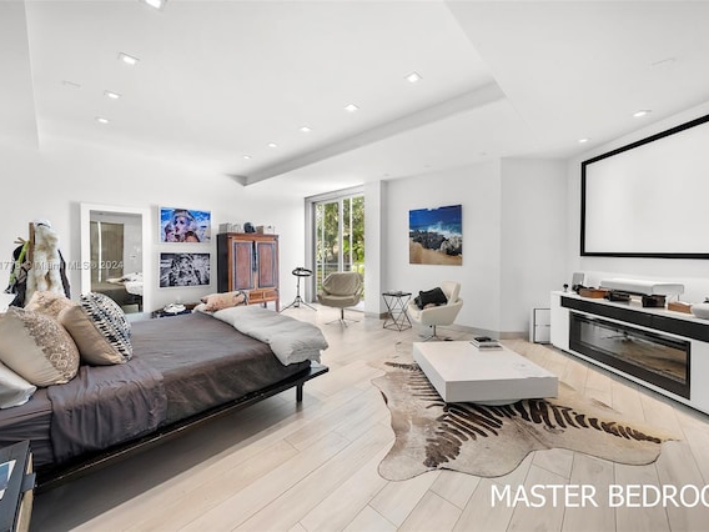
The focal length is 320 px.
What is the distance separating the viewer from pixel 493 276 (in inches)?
183

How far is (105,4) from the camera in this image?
6.48ft

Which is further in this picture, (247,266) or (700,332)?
(247,266)

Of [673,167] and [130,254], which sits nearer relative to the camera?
[673,167]

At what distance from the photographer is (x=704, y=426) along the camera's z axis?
2254 mm

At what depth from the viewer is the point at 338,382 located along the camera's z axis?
311cm

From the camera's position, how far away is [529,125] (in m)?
3.24

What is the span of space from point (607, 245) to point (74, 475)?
16.6 ft

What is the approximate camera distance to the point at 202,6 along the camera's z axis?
1.98m

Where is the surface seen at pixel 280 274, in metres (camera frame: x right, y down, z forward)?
(-1.68, 0.18, 7.28)

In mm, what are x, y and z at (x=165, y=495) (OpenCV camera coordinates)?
(-1002, 1217, 1714)

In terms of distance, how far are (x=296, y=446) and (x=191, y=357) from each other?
2.98 feet

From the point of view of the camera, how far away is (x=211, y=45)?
2360mm

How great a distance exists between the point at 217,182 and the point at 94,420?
207 inches

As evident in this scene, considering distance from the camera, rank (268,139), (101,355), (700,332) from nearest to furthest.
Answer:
(101,355) → (700,332) → (268,139)

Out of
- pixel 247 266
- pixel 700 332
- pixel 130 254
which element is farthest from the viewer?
pixel 247 266

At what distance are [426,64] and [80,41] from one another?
8.33ft

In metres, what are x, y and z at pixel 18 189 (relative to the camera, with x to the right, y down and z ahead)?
(-4.33, -0.99, 4.21)

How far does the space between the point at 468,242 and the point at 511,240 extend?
630mm

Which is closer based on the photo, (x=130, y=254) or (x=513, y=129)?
(x=513, y=129)

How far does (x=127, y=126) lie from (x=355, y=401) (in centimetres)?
416

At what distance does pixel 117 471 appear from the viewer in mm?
1895

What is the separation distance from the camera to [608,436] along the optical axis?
214 cm
